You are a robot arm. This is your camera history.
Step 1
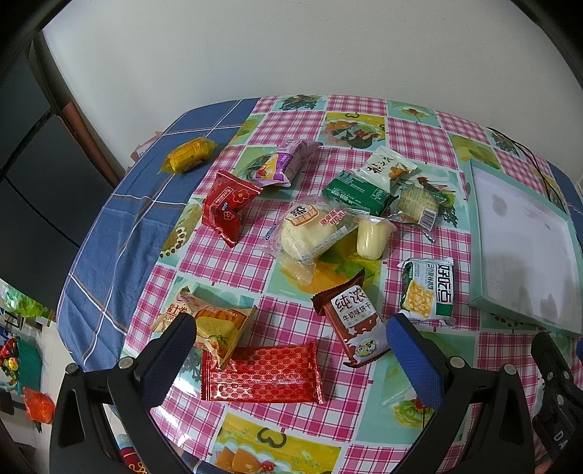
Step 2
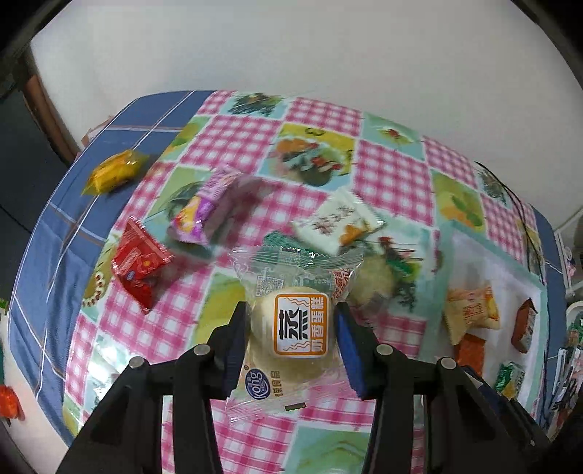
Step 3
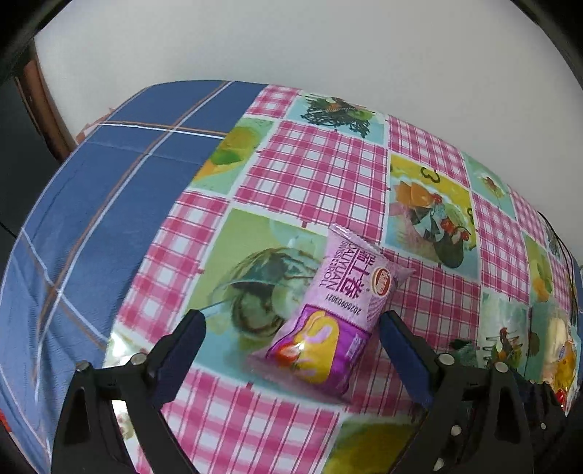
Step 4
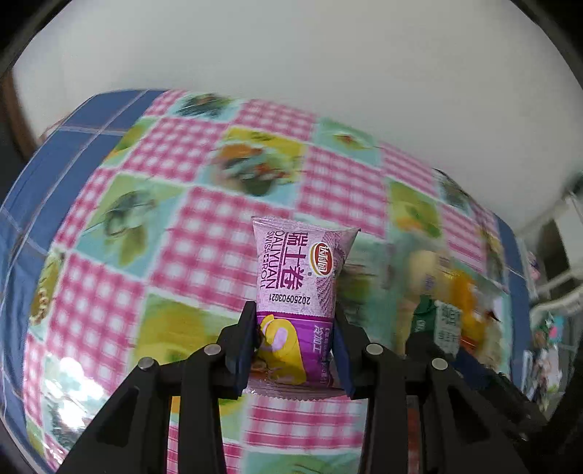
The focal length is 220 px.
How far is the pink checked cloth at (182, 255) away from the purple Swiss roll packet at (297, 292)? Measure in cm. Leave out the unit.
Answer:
15.2
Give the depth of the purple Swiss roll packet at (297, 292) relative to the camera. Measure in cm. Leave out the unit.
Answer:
10.1
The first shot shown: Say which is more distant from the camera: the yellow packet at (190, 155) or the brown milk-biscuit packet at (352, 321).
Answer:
yellow packet
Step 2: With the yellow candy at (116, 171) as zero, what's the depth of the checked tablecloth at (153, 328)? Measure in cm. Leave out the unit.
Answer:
-4.1
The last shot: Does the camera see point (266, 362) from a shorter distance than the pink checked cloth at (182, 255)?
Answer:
yes
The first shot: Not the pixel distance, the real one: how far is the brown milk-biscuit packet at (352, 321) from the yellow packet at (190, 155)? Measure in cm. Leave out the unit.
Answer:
35.8
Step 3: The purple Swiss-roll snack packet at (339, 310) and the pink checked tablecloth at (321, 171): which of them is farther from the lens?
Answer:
pink checked tablecloth
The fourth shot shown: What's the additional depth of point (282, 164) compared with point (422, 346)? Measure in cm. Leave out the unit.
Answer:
16.3
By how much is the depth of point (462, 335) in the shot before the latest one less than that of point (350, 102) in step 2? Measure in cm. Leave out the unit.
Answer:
20.0
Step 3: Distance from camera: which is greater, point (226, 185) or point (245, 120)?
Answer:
point (245, 120)
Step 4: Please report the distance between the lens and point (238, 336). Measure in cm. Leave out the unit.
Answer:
8.7
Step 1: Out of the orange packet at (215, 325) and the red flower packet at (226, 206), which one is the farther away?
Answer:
red flower packet
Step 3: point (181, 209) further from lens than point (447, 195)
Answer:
no
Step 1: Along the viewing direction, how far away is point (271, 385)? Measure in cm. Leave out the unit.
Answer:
17.3
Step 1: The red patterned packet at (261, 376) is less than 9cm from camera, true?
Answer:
no
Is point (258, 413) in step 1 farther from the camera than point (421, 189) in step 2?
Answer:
no
